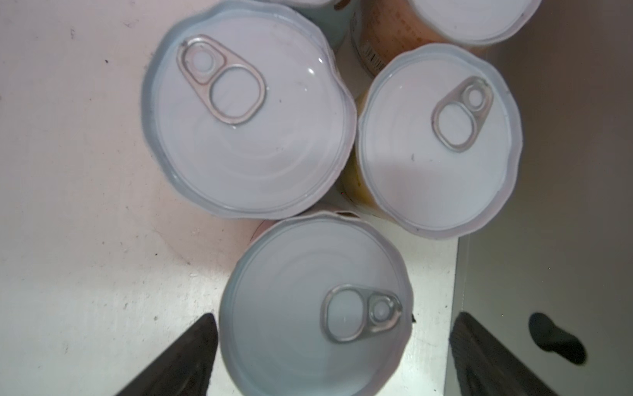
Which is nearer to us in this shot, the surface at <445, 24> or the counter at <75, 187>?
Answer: The surface at <445, 24>
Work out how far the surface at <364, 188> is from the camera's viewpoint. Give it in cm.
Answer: 10.5 centimeters
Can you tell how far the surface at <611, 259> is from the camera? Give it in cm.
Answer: 9.0 centimeters
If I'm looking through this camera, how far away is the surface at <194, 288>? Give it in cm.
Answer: 15.5 centimeters
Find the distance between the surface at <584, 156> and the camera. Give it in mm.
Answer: 101 millimeters
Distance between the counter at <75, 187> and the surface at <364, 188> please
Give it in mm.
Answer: 151 millimeters
